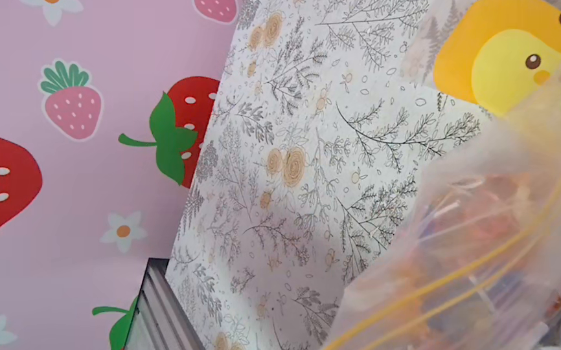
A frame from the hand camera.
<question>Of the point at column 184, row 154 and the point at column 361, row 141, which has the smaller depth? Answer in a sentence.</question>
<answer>The point at column 361, row 141 is closer to the camera.</answer>
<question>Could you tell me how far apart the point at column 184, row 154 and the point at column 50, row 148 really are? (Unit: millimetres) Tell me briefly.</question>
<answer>Close to 174 mm.</answer>
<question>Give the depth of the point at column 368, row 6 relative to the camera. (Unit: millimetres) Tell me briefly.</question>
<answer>386 mm, roughly.</answer>
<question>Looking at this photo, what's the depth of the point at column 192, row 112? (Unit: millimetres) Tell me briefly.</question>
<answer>Looks like 711 mm.</answer>
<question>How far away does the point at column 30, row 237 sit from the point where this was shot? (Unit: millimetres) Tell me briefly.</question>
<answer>Around 665 mm.</answer>
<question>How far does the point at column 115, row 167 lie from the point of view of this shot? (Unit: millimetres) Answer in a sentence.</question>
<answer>It's 687 mm away.</answer>
